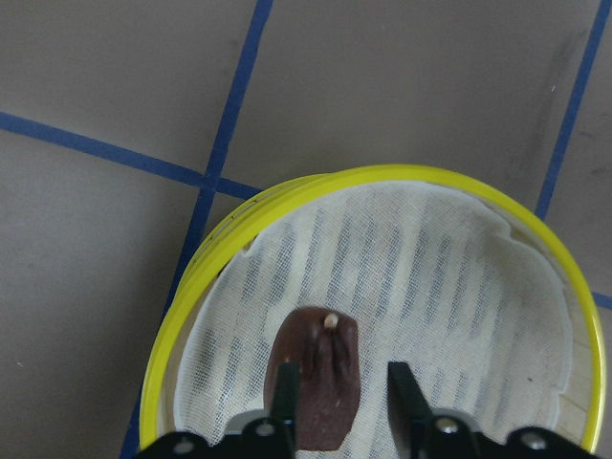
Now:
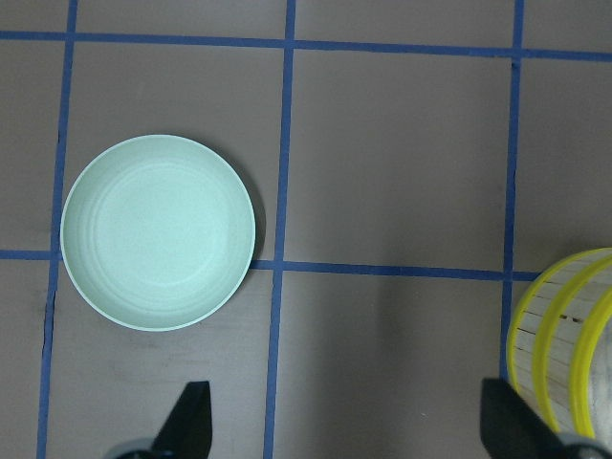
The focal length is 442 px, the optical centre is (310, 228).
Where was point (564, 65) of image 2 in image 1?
out of view
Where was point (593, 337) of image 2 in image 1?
[200, 276]
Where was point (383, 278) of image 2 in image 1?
[1, 135]
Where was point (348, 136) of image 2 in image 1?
out of view
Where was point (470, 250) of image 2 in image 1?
[162, 127]
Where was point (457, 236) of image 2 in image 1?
[146, 100]
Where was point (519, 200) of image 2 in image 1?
[259, 72]
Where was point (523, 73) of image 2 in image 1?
out of view
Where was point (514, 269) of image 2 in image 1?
[224, 175]
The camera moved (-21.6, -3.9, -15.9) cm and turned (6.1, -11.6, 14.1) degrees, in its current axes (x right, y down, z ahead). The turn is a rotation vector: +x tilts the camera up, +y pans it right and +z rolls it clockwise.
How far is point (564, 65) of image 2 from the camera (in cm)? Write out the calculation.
Same point in image 1: out of view, so can't triangulate
Depth ≈ 47.6 cm
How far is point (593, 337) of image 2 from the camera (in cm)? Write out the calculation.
Same point in image 1: (200, 276)
Lens distortion: small
Without the rotation = (200, 276) rotated by (-6.1, 11.6, -14.1) degrees = (310, 337)
Disparity in x = 310 − 593 = -283 px
Pixels from centre = 310 − 310 = 0 px
Depth = (focal length × move right − pixels from centre × move ahead) ÷ disparity = (442 × (-21.6) − 0 × (-15.9)) ÷ (-283) = (-9547.2 − 0) ÷ (-283) = -9547.2 ÷ (-283) = 33.7 cm
